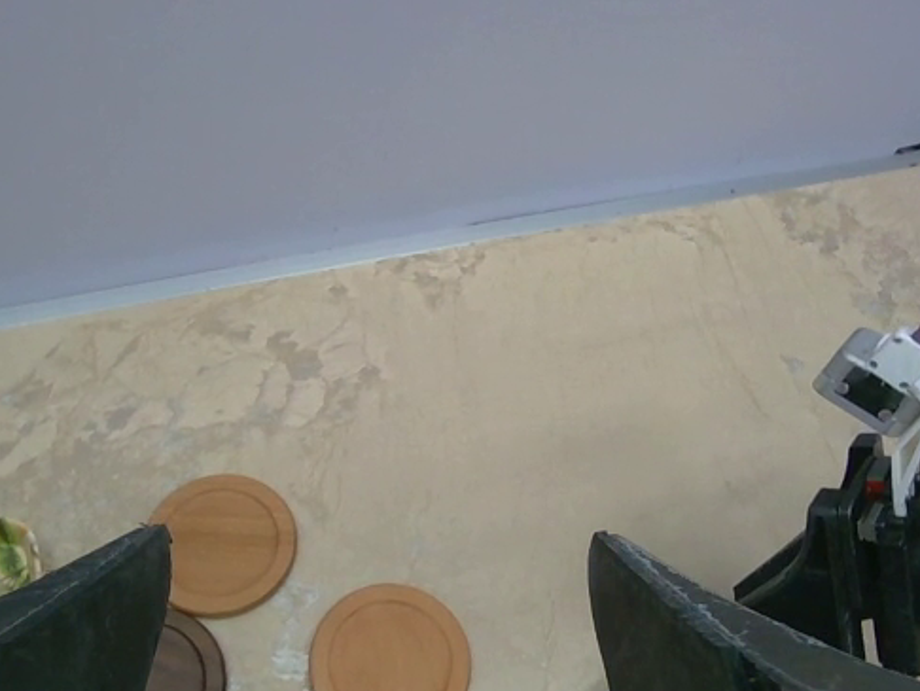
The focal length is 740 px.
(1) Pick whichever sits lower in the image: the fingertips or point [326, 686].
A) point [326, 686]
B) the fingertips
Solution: A)
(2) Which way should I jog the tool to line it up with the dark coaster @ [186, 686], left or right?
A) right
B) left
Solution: B)
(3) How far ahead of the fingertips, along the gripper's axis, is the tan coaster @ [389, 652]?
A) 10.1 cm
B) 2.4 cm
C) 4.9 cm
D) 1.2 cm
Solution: A)
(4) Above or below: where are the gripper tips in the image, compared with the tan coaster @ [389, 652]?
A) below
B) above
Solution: B)
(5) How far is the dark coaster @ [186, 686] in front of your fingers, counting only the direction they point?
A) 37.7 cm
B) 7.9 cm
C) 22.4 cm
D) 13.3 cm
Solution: B)
